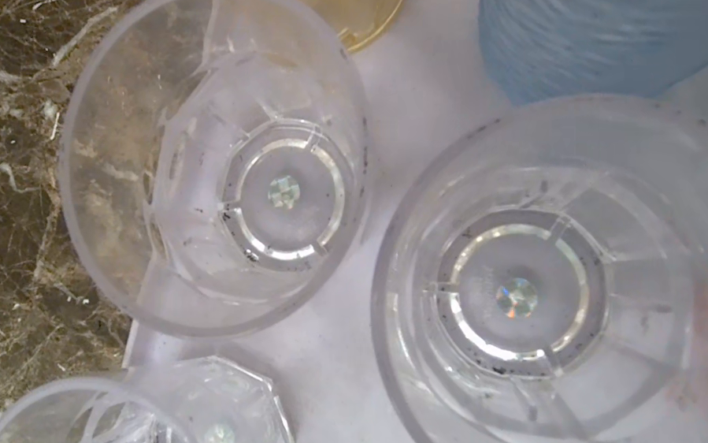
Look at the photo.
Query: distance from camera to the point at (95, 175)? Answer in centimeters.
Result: 14 cm
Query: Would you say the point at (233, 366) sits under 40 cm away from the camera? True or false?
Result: true
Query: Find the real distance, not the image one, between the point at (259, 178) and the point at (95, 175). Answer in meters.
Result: 0.08 m
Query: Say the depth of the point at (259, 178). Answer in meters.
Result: 0.22 m
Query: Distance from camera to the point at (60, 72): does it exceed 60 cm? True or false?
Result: false
